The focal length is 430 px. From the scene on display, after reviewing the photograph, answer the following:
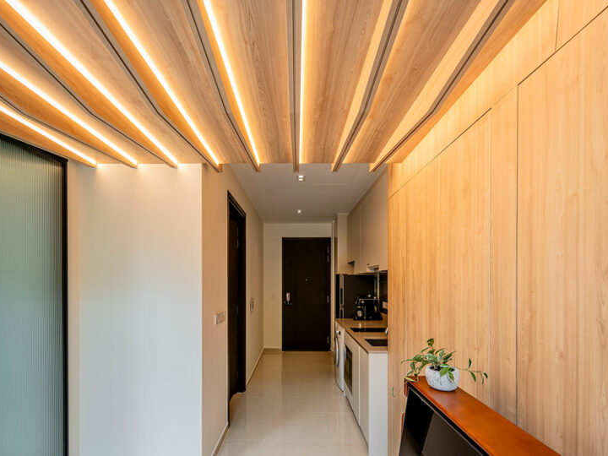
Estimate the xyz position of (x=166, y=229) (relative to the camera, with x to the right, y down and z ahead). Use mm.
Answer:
(-994, 9, 3068)

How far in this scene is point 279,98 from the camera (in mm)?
1977

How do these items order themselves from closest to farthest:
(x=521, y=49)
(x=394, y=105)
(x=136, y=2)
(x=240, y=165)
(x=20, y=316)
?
(x=136, y=2)
(x=521, y=49)
(x=394, y=105)
(x=20, y=316)
(x=240, y=165)

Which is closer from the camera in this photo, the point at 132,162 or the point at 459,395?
the point at 459,395

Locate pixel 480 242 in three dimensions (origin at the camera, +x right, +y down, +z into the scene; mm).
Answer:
(745, 62, 1836)

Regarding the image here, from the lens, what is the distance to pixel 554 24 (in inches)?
51.8

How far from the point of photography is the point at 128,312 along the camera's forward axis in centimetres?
303

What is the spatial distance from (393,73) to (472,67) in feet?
1.00

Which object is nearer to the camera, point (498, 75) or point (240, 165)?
point (498, 75)

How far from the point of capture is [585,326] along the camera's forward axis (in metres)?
1.17

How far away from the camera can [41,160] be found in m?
2.68

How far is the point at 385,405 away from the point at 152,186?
2531 mm

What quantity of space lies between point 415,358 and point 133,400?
2.15m

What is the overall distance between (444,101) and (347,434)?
3295mm

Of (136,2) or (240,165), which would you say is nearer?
(136,2)

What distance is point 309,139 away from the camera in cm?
262

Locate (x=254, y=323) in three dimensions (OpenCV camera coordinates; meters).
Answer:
(-0.76, 1.46, 6.58)

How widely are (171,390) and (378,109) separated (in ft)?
7.69

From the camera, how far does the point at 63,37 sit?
4.53 feet

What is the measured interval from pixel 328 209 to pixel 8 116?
5044 mm

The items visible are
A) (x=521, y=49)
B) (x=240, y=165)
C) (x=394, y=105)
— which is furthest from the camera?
(x=240, y=165)

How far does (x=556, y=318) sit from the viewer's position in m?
1.29

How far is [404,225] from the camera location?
123 inches
